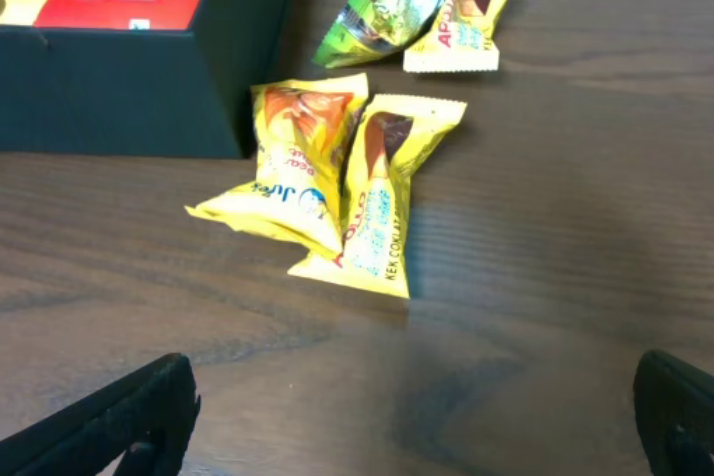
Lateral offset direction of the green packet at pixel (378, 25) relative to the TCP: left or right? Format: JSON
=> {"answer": "left"}
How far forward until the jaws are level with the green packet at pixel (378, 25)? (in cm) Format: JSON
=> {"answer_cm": 20.9}
